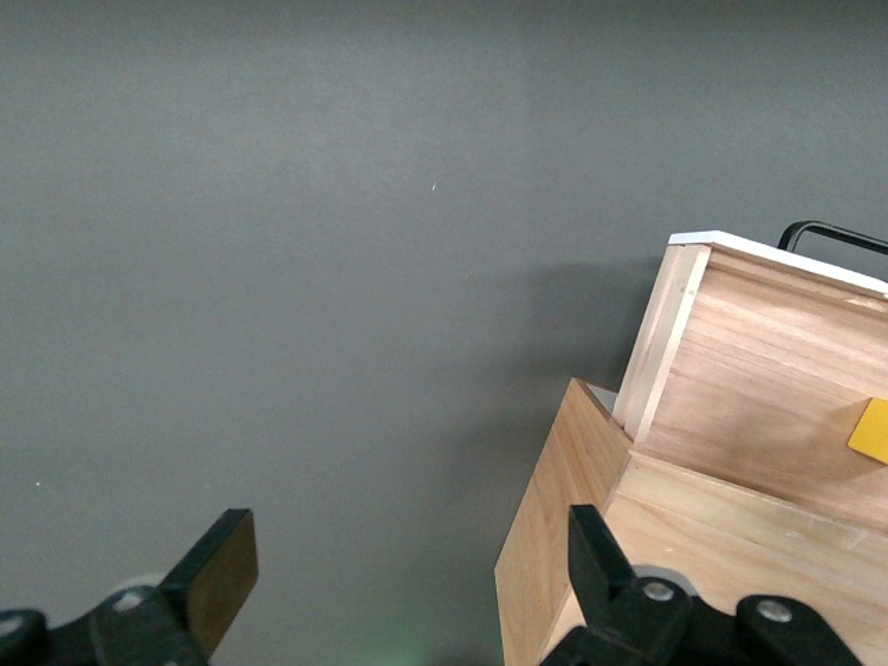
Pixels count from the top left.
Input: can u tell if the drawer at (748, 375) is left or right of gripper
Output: right
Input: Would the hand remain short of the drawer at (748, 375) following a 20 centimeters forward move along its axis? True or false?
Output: true
